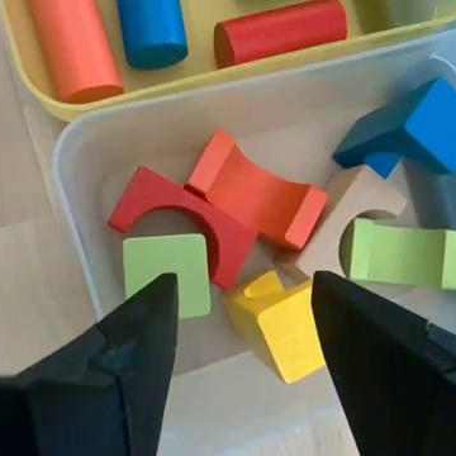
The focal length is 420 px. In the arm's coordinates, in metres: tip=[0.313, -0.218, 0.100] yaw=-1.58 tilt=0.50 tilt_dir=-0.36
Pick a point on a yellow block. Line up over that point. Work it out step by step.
Yellow block: at (270, 310)
Going straight down, the gripper lands at: (212, 294)
Error right in the picture ≈ 0.022 m
Error up in the picture ≈ -0.007 m
Picture right, in the arm's axes = (cos(yaw), sin(yaw)) = (cos(-1.58), sin(-1.58)) = (-0.009, -1.000)
Picture up, in the arm's axes = (-sin(yaw), cos(yaw)) = (1.000, -0.009)
Move = error right × picture right + error up × picture up = 0.022 × (-0.009, -1.000) + (-0.007) × (1.000, -0.009) = (-0.007, -0.022) m
Target = tip + move = (0.313, -0.218) + (-0.007, -0.022) = (0.306, -0.240) m
Length of the move = √((-0.007)² + (-0.022)²) = 0.023 m
Lined up before the move (within 0.02 m)? 0.023 ≥ 0.02, so no
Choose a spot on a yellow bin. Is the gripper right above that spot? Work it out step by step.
Yellow bin: at (374, 19)
Going straight down, the gripper lands at: (212, 294)
Error right in the picture ≈ 0.097 m
Error up in the picture ≈ 0.143 m
Picture right, in the arm's axes = (cos(yaw), sin(yaw)) = (cos(-1.58), sin(-1.58)) = (-0.009, -1.000)
Picture up, in the arm's axes = (-sin(yaw), cos(yaw)) = (1.000, -0.009)
Move = error right × picture right + error up × picture up = 0.097 × (-0.009, -1.000) + 0.143 × (1.000, -0.009) = (0.142, -0.098) m
Target = tip + move = (0.313, -0.218) + (0.142, -0.098) = (0.455, -0.316) m
Length of the move = √(0.142² + (-0.098)²) = 0.173 m
Lined up (within 0.02 m)? 0.173 ≥ 0.02, so no
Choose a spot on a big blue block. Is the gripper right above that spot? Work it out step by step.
Big blue block: at (424, 128)
Going straight down, the gripper lands at: (212, 294)
Error right in the picture ≈ 0.088 m
Error up in the picture ≈ 0.067 m
Picture right, in the arm's axes = (cos(yaw), sin(yaw)) = (cos(-1.58), sin(-1.58)) = (-0.009, -1.000)
Picture up, in the arm's axes = (-sin(yaw), cos(yaw)) = (1.000, -0.009)
Move = error right × picture right + error up × picture up = 0.088 × (-0.009, -1.000) + 0.067 × (1.000, -0.009) = (0.066, -0.089) m
Target = tip + move = (0.313, -0.218) + (0.066, -0.089) = (0.379, -0.307) m
Length of the move = √(0.066² + (-0.089)²) = 0.111 m
Lined up (within 0.02 m)? 0.111 ≥ 0.02, so no
